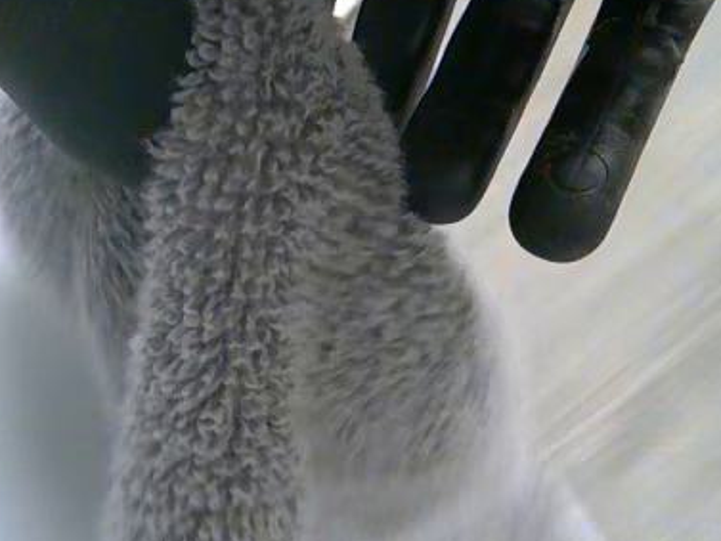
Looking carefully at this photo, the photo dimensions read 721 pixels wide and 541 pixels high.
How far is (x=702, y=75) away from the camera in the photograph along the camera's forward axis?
68.3 centimetres

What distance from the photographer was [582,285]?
704 millimetres

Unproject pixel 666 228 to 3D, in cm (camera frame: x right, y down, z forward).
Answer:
(26.9, -3.7, 67.2)

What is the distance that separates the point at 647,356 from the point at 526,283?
13.1 cm

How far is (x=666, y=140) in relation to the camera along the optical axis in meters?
0.69

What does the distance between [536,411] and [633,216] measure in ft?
0.65

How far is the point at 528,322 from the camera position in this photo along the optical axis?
72.5 cm

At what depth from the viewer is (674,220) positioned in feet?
2.20

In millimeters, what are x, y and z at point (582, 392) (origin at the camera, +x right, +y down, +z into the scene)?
(196, 108, 682)

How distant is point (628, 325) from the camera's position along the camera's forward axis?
2.203 feet

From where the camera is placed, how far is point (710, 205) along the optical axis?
0.66m

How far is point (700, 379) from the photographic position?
0.63 metres

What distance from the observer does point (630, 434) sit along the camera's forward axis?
25.60 inches

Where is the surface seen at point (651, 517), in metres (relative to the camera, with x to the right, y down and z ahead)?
(0.235, 0.200, 0.626)
